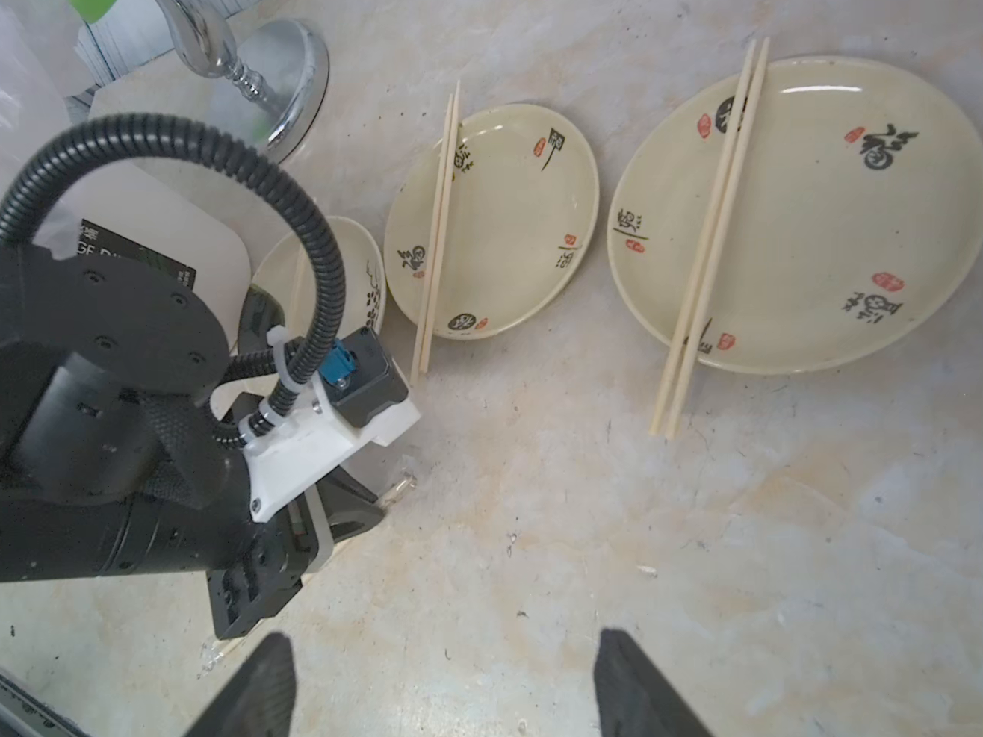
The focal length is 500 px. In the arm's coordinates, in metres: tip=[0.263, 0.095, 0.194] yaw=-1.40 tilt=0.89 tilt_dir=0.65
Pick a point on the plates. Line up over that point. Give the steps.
Plates: at (810, 213)
Where the gripper would land: (636, 571)
Offset right in the image ≈ 0.097 m
Offset up in the image ≈ 0.154 m
Image right, in the arm's axes = (cos(yaw), sin(yaw)) = (cos(-1.40), sin(-1.40)) = (0.170, -0.985)
Image up, in the arm's axes = (-sin(yaw), cos(yaw)) = (0.985, 0.170)
Move = offset right · image right + offset up · image up = 0.097 · (0.170, -0.985) + 0.154 · (0.985, 0.170) = (0.168, -0.069) m
Target = tip + move = (0.263, 0.095) + (0.168, -0.069) = (0.431, 0.026) m
Length of the move = √(0.168² + (-0.069)²) = 0.182 m
Already lined up (within 0.02 m)? 0.182 ≥ 0.02, so no
